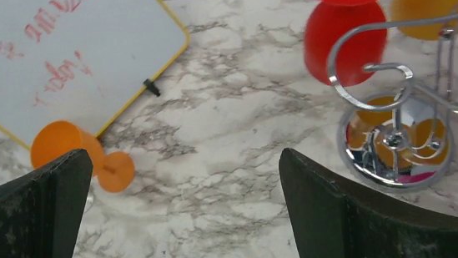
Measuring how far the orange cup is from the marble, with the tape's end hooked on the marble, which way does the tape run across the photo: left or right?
left
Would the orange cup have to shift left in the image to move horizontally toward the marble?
no
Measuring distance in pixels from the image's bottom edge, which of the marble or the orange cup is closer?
the marble
